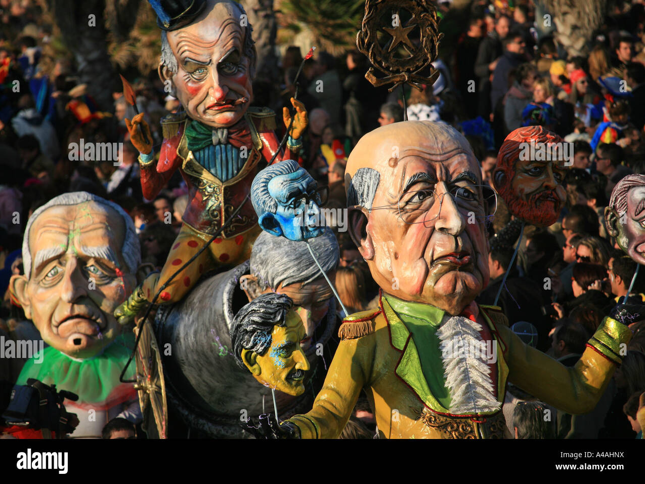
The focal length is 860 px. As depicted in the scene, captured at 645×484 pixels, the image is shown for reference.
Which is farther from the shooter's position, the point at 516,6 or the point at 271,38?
the point at 516,6

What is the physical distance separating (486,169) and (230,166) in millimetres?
3311

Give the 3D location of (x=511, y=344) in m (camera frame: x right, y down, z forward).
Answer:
(0.82, 0.44, 3.71)

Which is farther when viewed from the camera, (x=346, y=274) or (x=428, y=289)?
(x=346, y=274)

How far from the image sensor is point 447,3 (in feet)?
39.9

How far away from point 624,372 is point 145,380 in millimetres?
2536

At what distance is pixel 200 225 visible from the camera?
4772 millimetres

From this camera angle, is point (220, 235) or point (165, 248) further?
point (165, 248)

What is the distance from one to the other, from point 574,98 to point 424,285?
6.24 meters

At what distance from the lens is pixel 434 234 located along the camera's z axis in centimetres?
350

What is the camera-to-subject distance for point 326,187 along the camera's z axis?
3.98m

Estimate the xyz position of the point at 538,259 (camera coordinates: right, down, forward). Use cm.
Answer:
(162, 13, 645)

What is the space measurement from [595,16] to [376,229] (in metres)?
8.50

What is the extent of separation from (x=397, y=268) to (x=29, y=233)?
273 cm

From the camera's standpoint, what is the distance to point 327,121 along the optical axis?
8.80 meters

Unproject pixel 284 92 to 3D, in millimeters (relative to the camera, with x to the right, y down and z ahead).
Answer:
(-389, -1528, 8780)

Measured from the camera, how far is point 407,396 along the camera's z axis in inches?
136

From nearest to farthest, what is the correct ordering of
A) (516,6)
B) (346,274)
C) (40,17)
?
(346,274)
(516,6)
(40,17)

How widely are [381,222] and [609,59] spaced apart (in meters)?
6.54

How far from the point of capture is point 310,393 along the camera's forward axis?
4371 millimetres

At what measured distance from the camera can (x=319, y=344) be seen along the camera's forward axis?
407 cm

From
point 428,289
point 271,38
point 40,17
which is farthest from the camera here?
point 40,17

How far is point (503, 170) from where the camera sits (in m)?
4.02
